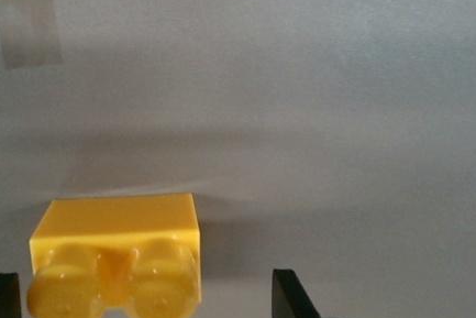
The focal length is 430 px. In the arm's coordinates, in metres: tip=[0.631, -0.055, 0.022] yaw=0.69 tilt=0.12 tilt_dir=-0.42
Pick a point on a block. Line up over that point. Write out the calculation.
Block: at (103, 253)
Where the gripper would land: (148, 279)
Error right in the picture ~ -0.016 m
Error up in the picture ~ 0.014 m
Picture right, in the arm's axes = (cos(yaw), sin(yaw)) = (cos(0.69), sin(0.69)) = (0.771, 0.637)
Picture up, in the arm's axes = (-sin(yaw), cos(yaw)) = (-0.637, 0.771)
Move = error right * picture right + error up * picture up = -0.016 * (0.771, 0.637) + 0.014 * (-0.637, 0.771) = (-0.021, 0.001) m
Target = tip + move = (0.631, -0.055) + (-0.021, 0.001) = (0.610, -0.054) m
Length of the move = sqrt((-0.021)**2 + 0.001**2) = 0.021 m
Lined up already (within 0.02 m)? 0.021 >= 0.02, so no
